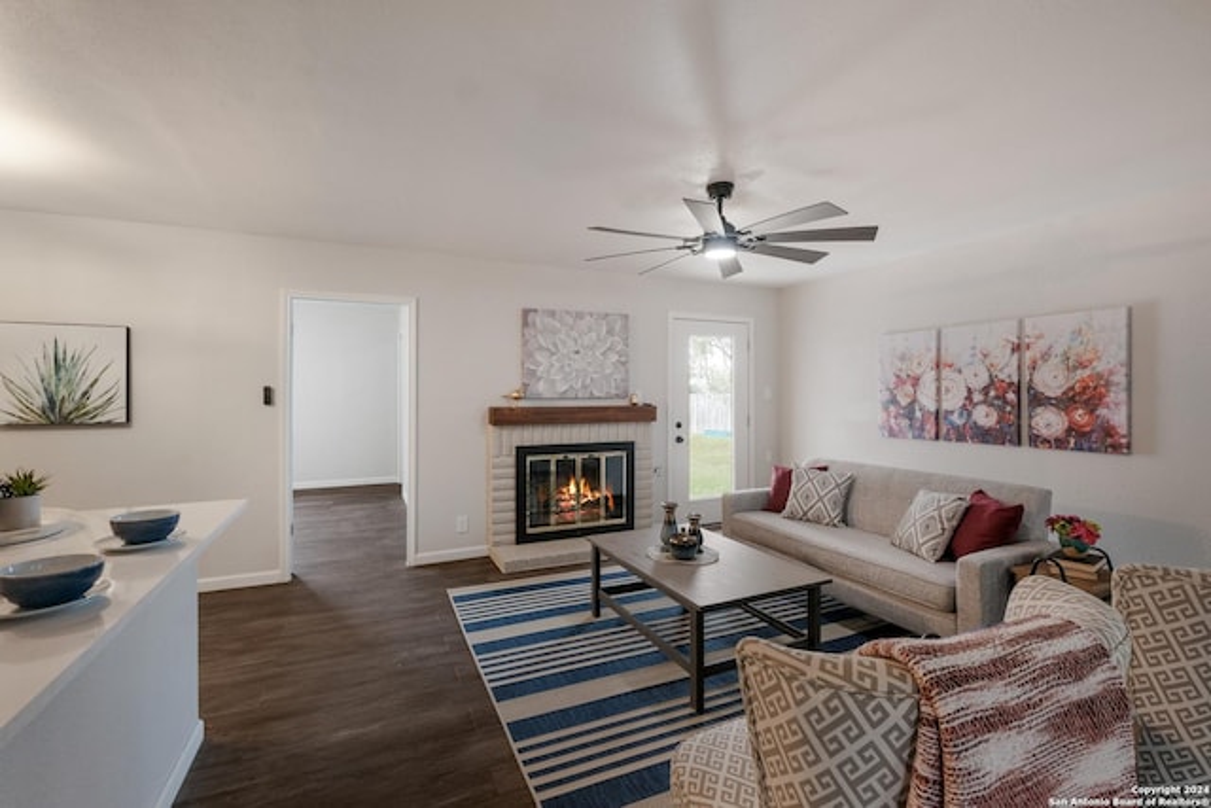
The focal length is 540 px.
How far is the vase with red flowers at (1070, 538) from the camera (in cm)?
259.2
